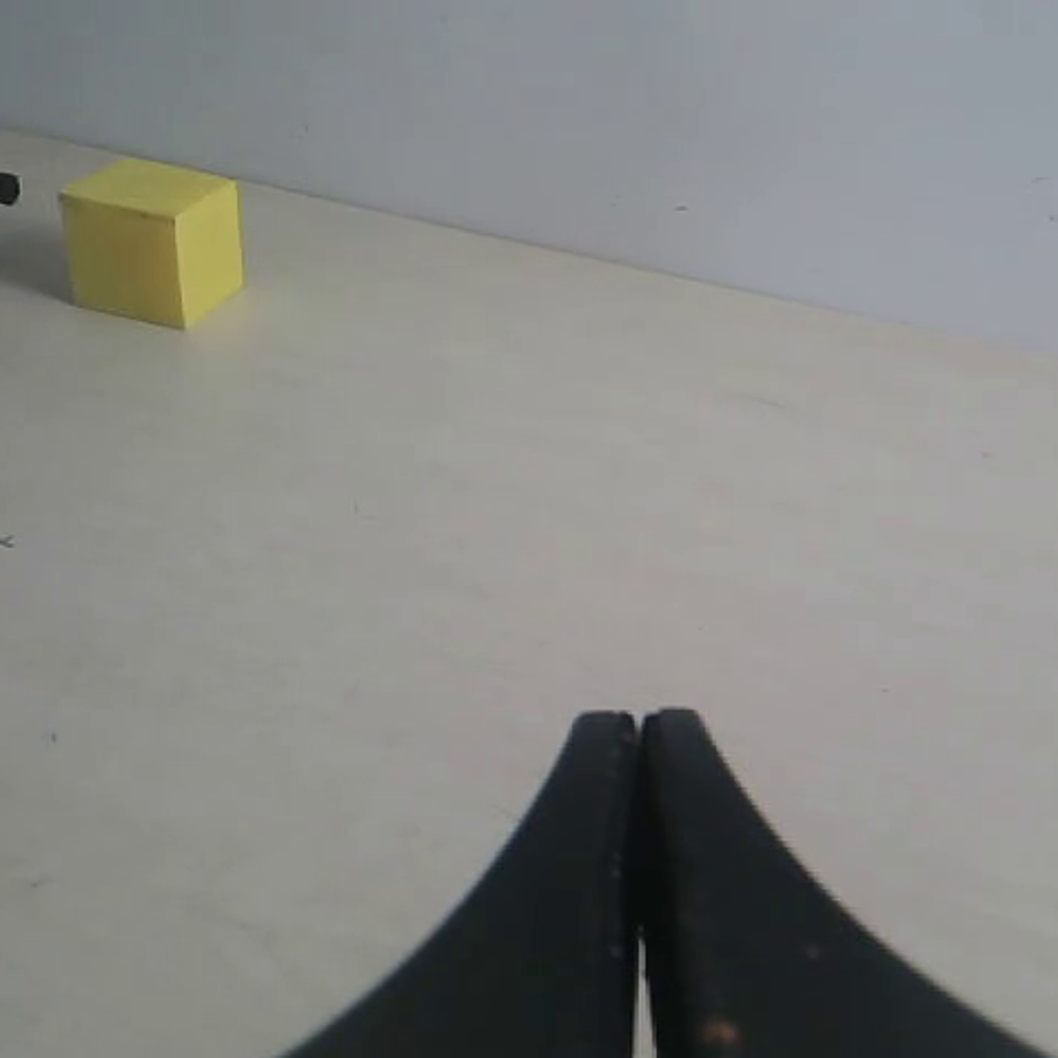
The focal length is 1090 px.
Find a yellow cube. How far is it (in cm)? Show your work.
Pixel: (151, 238)
Edges: (151, 163), (151, 322)
Span in pixels = 322 - 163 = 159 px
Real span ≈ 7.4 cm
Distance from the camera = focal length · real span / span in pixels = 1090 · 7.4 / 159 = 50.7 cm
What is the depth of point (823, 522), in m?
0.438
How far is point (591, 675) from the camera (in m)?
0.350
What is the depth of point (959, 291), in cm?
58.1
